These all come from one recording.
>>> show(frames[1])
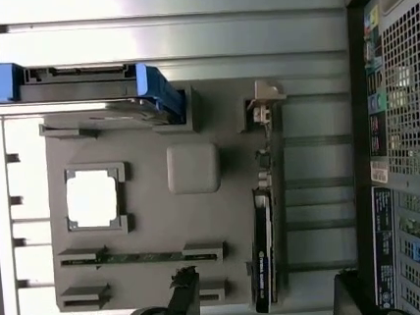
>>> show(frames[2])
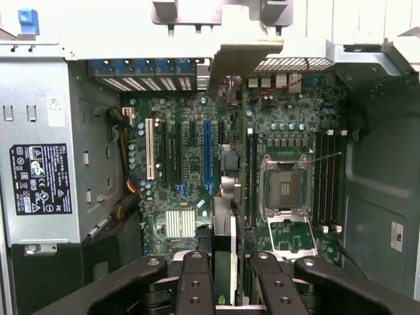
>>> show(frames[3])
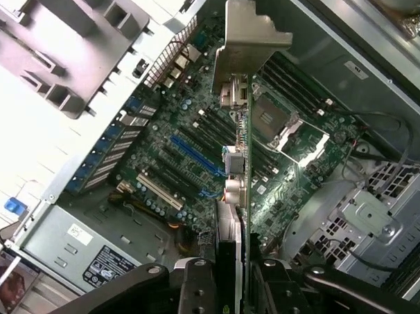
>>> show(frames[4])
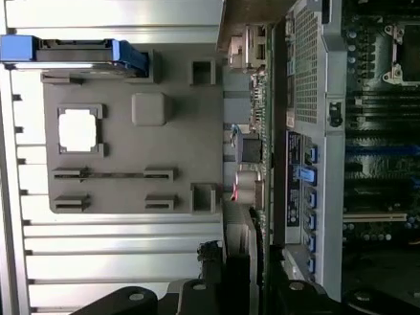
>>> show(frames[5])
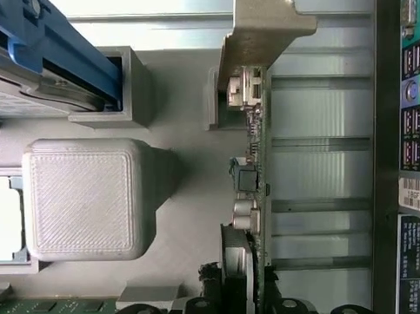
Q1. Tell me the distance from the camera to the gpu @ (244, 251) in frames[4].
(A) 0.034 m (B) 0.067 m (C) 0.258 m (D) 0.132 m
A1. D

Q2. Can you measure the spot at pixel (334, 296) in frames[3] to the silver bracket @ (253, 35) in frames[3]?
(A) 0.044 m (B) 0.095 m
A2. B

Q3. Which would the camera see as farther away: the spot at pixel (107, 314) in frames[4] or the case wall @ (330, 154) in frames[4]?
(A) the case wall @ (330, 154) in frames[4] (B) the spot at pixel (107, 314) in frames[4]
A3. A

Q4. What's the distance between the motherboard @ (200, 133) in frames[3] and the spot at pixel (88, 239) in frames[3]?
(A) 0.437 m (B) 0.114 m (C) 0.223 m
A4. C

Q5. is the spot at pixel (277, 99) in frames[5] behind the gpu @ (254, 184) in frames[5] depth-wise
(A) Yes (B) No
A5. A

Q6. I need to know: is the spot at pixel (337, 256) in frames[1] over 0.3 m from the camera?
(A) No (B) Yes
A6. B

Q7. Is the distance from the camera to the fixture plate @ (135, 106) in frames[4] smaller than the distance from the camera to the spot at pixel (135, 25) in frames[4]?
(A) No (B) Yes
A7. B

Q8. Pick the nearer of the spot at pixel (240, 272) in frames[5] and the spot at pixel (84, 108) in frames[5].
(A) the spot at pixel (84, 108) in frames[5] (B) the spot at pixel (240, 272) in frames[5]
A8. B

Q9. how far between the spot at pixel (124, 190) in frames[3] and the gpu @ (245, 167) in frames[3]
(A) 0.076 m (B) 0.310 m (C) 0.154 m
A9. B

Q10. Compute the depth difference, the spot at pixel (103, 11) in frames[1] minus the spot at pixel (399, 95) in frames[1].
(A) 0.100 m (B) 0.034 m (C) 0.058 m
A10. A

